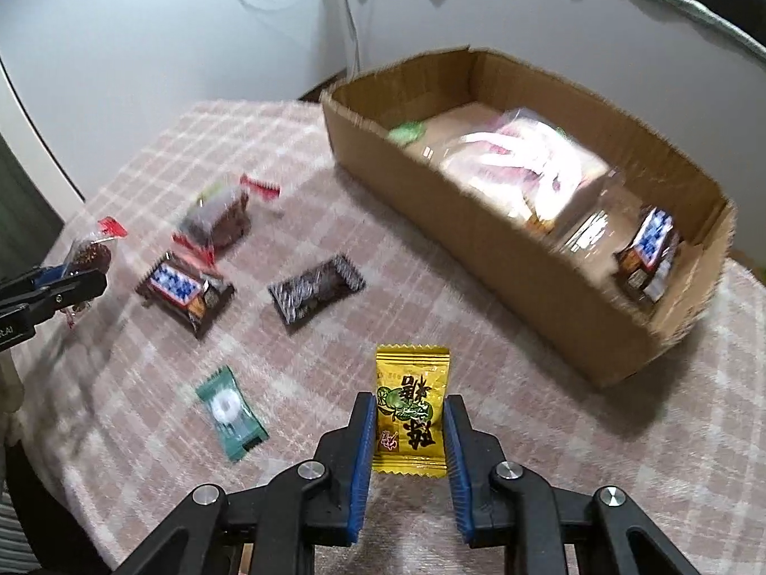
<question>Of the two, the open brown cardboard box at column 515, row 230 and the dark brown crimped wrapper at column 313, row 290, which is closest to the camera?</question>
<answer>the open brown cardboard box</answer>
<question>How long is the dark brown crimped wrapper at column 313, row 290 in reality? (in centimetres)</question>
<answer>5.1 cm</answer>
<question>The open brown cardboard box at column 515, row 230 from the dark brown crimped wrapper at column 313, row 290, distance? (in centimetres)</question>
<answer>11.1 cm</answer>
